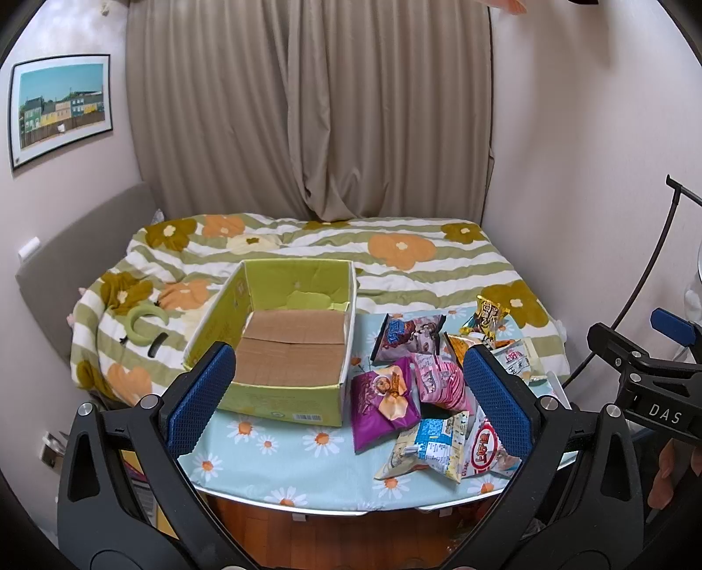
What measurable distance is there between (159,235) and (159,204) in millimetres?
287

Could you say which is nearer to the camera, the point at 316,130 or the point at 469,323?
the point at 469,323

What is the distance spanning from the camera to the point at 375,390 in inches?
15.61

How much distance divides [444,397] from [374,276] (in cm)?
74.4

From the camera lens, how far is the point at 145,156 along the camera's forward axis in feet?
3.73

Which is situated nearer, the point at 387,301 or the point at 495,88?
the point at 387,301

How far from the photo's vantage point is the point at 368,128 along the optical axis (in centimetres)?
127.4

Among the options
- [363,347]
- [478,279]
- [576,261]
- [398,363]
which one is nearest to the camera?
[398,363]

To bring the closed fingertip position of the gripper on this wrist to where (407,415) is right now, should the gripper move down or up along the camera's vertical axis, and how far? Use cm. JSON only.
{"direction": "down", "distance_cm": 18.3}

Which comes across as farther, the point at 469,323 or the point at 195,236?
the point at 195,236

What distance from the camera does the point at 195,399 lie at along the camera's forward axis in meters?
0.08

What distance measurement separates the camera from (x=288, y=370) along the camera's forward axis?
499mm

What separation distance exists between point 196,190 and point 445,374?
1520 mm

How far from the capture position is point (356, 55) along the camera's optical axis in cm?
108.0

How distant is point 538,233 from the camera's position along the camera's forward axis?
1009 mm

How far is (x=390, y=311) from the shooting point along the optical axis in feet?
3.00

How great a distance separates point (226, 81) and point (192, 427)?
5.120ft

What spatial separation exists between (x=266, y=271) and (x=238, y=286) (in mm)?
80

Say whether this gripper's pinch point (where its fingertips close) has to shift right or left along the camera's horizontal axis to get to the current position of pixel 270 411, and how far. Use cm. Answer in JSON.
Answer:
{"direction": "left", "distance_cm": 12.9}

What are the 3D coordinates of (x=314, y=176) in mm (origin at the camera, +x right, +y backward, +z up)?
(-180, -1315, 480)

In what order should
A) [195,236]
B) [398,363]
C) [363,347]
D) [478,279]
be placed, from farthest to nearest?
[195,236] > [478,279] > [363,347] > [398,363]

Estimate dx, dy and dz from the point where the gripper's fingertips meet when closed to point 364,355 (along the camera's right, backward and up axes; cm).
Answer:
(3.0, -39.2, -13.7)

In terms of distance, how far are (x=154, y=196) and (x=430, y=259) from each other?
161.1cm

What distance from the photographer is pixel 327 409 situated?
1.204 feet

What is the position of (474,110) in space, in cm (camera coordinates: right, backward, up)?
(73.1, -125.6, 93.7)

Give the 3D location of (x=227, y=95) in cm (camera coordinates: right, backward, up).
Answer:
(-64.7, -110.5, 92.8)

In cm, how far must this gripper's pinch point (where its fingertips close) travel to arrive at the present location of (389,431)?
32.0
